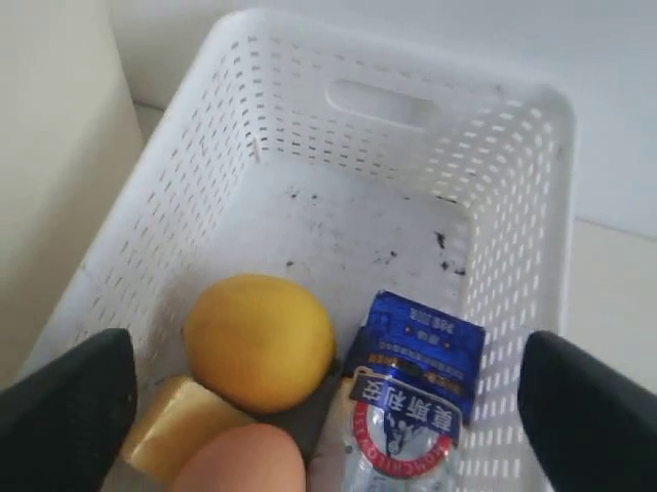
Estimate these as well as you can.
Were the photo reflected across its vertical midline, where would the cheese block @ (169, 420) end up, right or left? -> right
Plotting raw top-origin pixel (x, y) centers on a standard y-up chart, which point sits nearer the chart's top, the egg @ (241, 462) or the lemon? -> the egg
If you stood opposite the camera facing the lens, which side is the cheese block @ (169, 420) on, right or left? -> right
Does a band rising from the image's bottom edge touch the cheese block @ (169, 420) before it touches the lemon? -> yes
